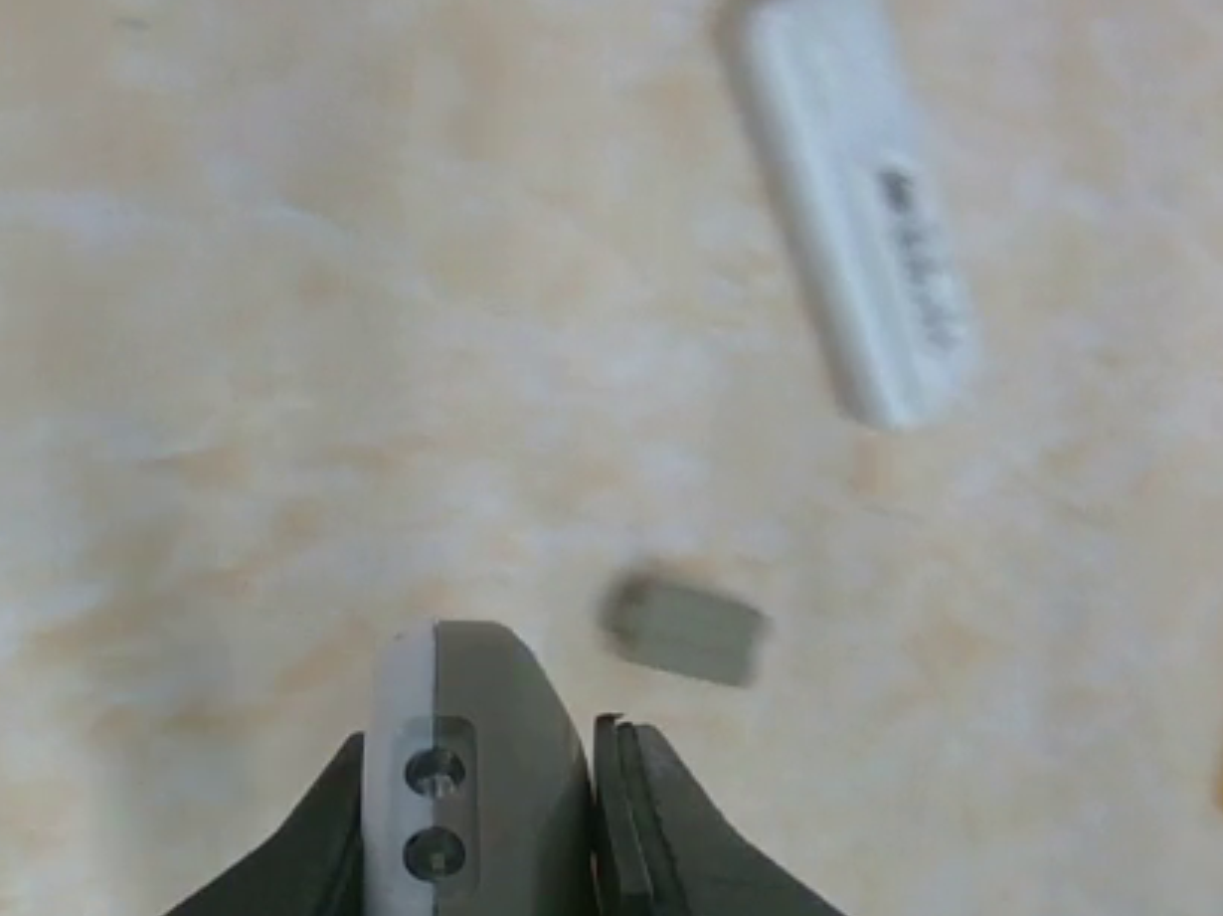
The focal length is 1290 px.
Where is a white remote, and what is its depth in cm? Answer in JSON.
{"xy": [818, 55], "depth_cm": 35.1}
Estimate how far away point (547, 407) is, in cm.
34.0
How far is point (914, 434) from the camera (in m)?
0.421
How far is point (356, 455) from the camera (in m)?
0.311
